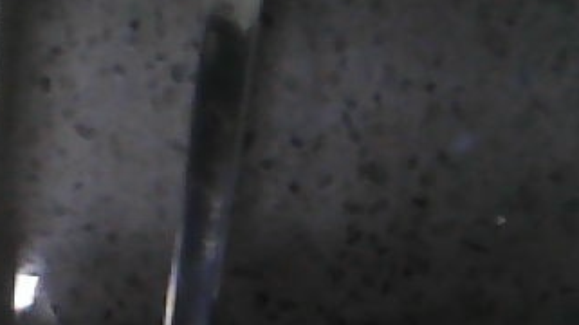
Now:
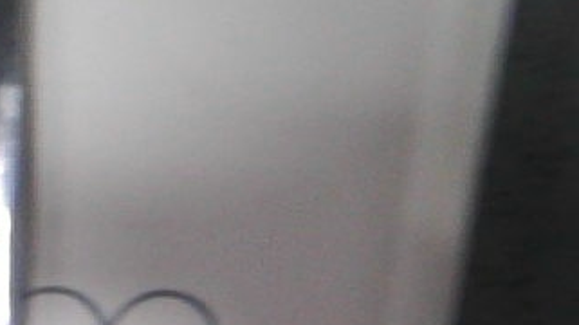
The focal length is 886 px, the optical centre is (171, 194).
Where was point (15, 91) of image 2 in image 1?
out of view
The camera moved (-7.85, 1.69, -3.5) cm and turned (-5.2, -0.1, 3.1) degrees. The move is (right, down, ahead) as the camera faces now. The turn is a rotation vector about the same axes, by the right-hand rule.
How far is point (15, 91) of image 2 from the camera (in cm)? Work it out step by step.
Same point in image 1: out of view, so can't triangulate
Estimated depth ≈ 16.5 cm
